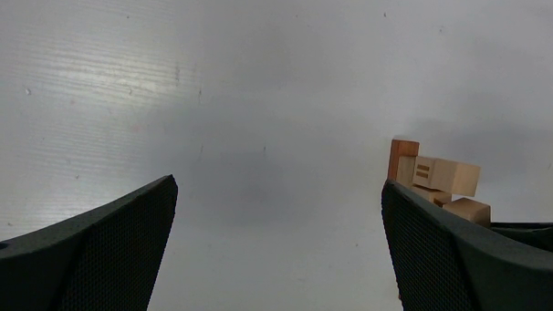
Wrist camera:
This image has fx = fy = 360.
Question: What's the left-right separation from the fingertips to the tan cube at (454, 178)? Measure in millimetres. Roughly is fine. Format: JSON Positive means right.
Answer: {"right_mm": 158}

